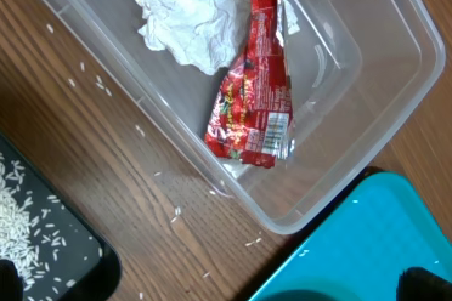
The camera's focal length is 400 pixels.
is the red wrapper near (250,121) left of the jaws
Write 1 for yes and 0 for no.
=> 0
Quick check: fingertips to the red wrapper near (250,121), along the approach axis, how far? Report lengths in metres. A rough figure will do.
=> 0.22 m
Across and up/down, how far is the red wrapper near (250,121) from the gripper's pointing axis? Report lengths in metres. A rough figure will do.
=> 0.03 m right, then 0.05 m down
